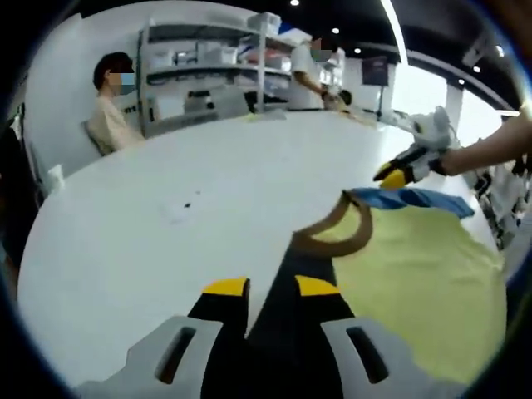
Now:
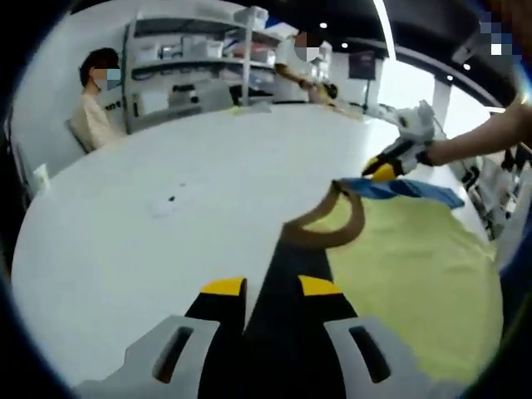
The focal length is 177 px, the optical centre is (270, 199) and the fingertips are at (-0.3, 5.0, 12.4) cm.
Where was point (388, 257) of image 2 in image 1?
[395, 267]
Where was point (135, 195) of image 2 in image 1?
[149, 199]
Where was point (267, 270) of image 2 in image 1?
[275, 276]
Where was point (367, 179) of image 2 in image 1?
[378, 189]
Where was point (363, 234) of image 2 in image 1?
[370, 244]
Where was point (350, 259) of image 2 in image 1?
[356, 268]
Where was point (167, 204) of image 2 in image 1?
[179, 209]
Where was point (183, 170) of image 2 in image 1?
[197, 177]
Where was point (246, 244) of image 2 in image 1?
[256, 251]
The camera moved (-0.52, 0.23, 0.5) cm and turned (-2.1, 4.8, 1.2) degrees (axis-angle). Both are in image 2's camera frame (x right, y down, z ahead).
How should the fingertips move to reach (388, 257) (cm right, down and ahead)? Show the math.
Match in image 1: (395, 267)
Lens distortion: too large to triangulate
Depth by eye ≈ 15.3 cm
Right of the camera ≈ 12.8 cm
Down from the camera ≈ 6.2 cm
Offset = (right, down, depth) - fingertips = (12.8, 6.2, 15.3) - (-0.3, 5.0, 12.4) = (13.1, 1.2, 2.9) cm
Is that point where the fingertips would close? no
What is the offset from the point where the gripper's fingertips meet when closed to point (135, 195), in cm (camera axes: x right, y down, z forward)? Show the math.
Match in image 1: (149, 199)
Lens distortion: too large to triangulate
Depth by eye ≈ 21.4 cm
Right of the camera ≈ -20.6 cm
Down from the camera ≈ -0.6 cm
Offset = (right, down, depth) - fingertips = (-20.6, -0.6, 21.4) - (-0.3, 5.0, 12.4) = (-20.3, -5.6, 9.0) cm
Is that point where the fingertips would close? no
